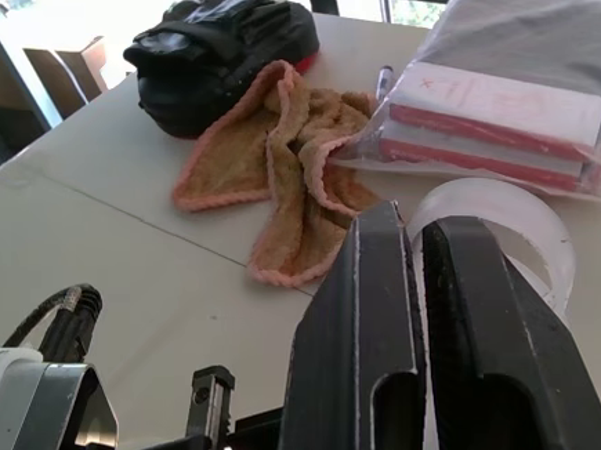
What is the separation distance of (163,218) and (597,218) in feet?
1.18

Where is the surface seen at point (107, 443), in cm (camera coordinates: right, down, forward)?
(-4.3, 4.8, 12.6)

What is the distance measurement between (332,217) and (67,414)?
327 millimetres

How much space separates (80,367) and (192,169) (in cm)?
42.3

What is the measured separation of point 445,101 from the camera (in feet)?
1.36

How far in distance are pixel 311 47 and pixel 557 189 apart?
0.34 metres

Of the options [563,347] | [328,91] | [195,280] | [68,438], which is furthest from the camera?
[328,91]

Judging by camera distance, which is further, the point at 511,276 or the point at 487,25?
the point at 487,25

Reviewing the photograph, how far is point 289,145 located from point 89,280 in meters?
0.20

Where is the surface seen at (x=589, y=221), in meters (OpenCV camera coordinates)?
(0.216, -0.002, 0.389)

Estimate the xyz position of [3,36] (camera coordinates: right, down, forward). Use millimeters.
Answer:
(-682, -436, 1275)

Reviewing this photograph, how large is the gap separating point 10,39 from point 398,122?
1.19 meters

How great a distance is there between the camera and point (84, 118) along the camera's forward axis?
66.0cm

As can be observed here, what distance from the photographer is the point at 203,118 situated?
1.822 feet

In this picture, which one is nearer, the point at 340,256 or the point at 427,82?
the point at 340,256

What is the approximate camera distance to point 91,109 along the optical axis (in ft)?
2.20

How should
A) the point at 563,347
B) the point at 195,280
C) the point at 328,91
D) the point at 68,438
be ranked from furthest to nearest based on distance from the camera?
1. the point at 328,91
2. the point at 195,280
3. the point at 68,438
4. the point at 563,347

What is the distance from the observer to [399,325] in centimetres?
6.2

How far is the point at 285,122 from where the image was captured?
1.663 ft

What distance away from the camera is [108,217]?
515 millimetres

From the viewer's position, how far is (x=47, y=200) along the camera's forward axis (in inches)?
21.85

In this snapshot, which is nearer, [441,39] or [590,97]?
[590,97]

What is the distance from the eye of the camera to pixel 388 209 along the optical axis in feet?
0.28
